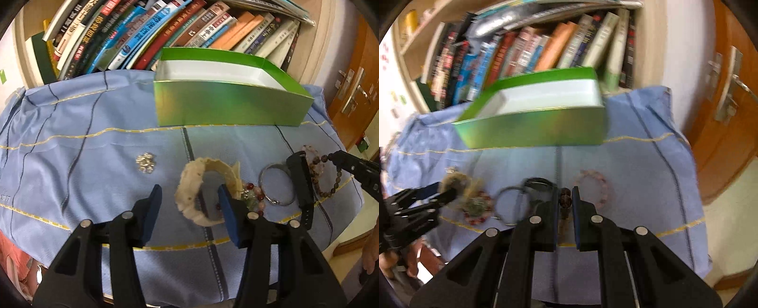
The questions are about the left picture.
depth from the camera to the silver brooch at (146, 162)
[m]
I'd estimate 0.168 m.

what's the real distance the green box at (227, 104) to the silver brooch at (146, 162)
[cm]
Straight line: 13.1 cm.

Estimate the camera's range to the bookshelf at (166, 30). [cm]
24.0 cm.

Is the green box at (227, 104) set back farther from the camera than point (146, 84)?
No.

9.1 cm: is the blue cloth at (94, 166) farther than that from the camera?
Yes.

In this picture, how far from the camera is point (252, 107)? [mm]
It's 193 mm away.

